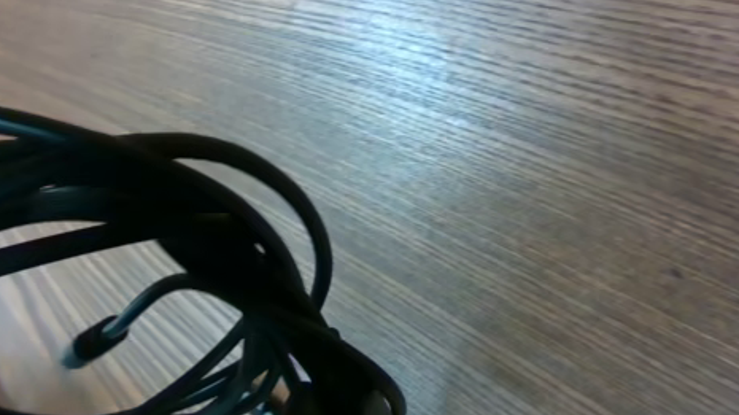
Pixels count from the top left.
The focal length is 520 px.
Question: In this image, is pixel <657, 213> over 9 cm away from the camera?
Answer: Yep

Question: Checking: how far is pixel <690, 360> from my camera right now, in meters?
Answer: About 0.144 m

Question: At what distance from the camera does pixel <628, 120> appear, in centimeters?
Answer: About 15.7 cm

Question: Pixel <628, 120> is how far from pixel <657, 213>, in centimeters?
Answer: About 2.9 cm

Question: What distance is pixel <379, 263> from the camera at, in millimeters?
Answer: About 203 mm

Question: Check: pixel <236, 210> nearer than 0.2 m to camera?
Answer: Yep

